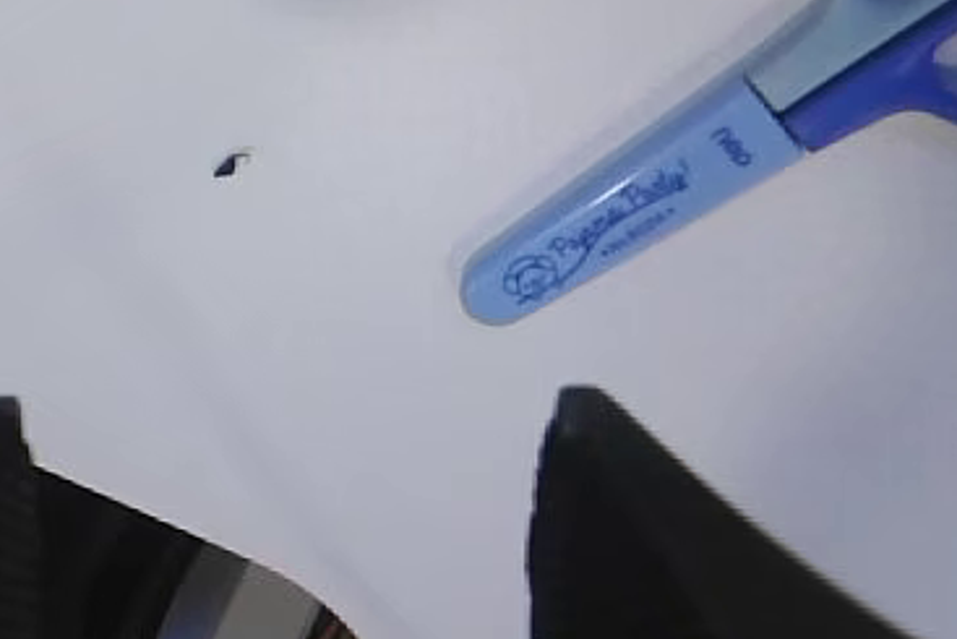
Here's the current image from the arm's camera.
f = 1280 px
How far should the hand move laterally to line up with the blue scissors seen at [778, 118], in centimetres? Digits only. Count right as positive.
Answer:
8.9
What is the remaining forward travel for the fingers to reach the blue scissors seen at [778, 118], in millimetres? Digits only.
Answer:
104
